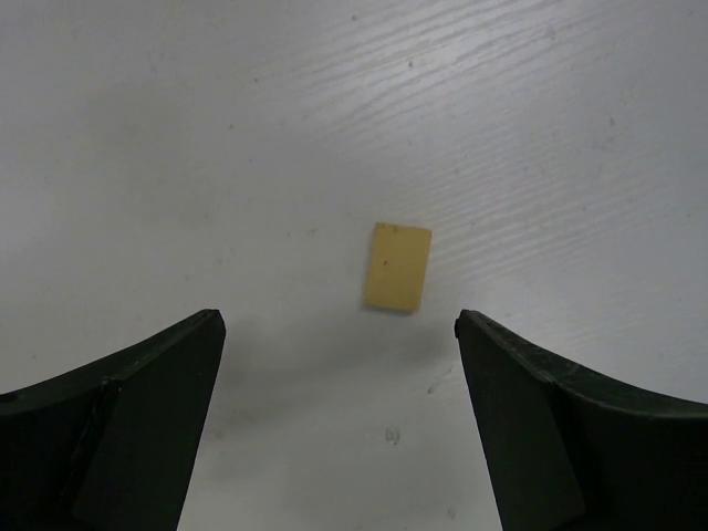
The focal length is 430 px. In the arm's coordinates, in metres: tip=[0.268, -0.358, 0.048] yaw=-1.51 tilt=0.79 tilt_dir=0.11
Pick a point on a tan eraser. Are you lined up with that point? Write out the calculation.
Tan eraser: pixel (402, 248)
Spot straight below the gripper: (347, 301)
Gap right in the image ~ 0.022 m
Gap up in the image ~ 0.023 m
Image right, in the arm's axes = (cos(yaw), sin(yaw)) = (cos(-1.51), sin(-1.51)) = (0.061, -0.998)
Image up, in the arm's axes = (-sin(yaw), cos(yaw)) = (0.998, 0.061)
Move = gap right * image right + gap up * image up = 0.022 * (0.061, -0.998) + 0.023 * (0.998, 0.061) = (0.024, -0.021) m
New position = tip + move = (0.268, -0.358) + (0.024, -0.021) = (0.292, -0.379) m
Distance to move = sqrt(0.024**2 + (-0.021)**2) = 0.032 m
Lined up (within 0.02 m)? 0.032 >= 0.02, so no
